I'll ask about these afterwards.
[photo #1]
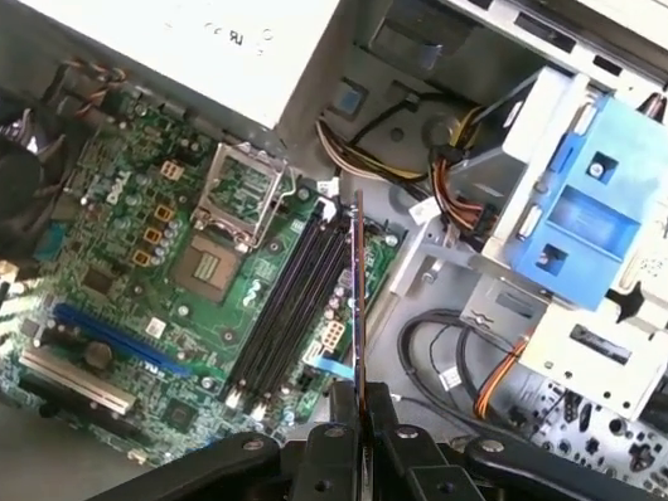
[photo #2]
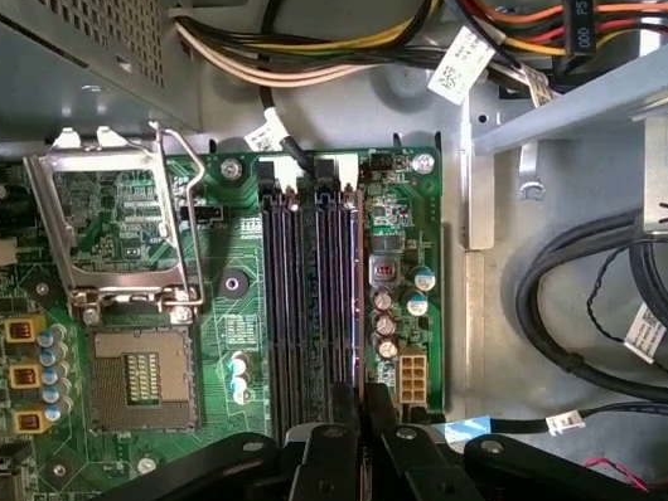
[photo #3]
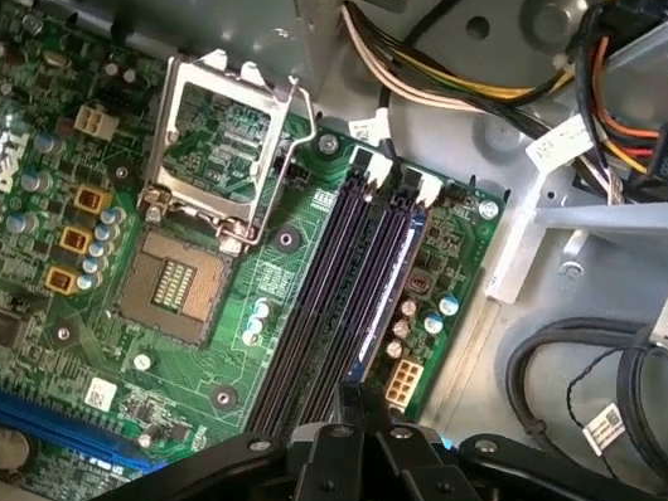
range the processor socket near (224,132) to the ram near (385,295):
9.4 centimetres
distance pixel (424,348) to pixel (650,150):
11.5 centimetres
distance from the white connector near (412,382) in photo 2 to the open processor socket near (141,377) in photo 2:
10.5 centimetres
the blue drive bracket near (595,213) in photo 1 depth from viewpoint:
21.5 centimetres
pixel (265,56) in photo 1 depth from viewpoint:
21.6 centimetres
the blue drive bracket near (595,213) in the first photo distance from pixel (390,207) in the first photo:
17.2 centimetres
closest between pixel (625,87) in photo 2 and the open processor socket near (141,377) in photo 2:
pixel (625,87) in photo 2
